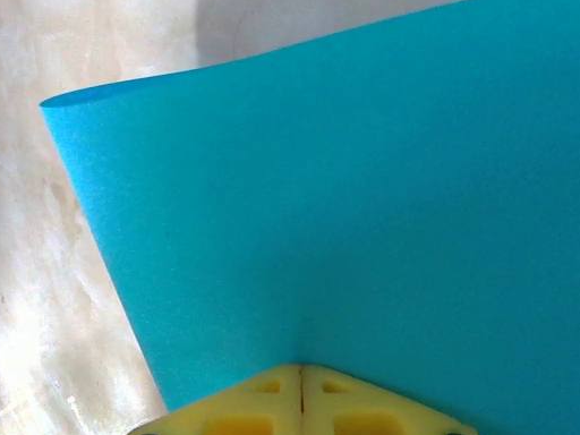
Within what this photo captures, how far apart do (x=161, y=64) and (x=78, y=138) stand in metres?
0.03

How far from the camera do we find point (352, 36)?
62mm

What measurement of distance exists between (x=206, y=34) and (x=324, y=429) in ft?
0.24

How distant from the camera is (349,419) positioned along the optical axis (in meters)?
0.07

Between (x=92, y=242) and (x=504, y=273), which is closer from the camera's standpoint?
(x=504, y=273)

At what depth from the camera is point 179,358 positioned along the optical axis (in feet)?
0.36

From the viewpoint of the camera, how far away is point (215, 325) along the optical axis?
9.8 centimetres

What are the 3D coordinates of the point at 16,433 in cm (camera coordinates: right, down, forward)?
(-17.3, 13.6, 28.1)

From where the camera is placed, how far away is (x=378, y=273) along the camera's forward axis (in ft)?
0.23

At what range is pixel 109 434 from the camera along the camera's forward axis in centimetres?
17.6

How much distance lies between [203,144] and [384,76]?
0.04m

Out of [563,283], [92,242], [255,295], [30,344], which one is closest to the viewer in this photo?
[563,283]

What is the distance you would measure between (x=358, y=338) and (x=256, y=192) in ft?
0.10

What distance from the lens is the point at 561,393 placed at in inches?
2.35

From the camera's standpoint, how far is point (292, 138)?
0.234 ft

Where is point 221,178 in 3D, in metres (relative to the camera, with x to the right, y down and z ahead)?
(-0.013, -0.007, 0.082)

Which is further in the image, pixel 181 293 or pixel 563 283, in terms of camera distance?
pixel 181 293

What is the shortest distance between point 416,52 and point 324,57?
1.4 centimetres

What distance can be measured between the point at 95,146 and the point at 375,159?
0.07 metres

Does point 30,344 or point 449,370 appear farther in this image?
point 30,344

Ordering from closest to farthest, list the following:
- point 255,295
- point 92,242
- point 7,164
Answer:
point 255,295
point 92,242
point 7,164

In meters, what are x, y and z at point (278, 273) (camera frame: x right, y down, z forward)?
(-0.002, 0.010, 0.083)

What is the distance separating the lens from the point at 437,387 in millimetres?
71
